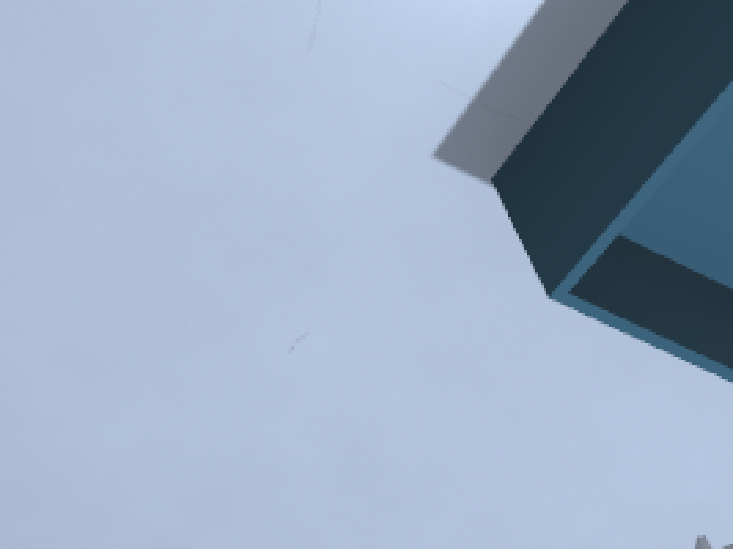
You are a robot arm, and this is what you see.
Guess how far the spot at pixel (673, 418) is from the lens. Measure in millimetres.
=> 329 millimetres
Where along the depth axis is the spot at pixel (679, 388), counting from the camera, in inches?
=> 12.7 inches
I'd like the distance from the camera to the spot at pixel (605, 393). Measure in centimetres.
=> 32.1 centimetres
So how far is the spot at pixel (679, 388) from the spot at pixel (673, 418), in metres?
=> 0.010 metres
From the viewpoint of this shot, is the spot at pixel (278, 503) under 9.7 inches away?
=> No
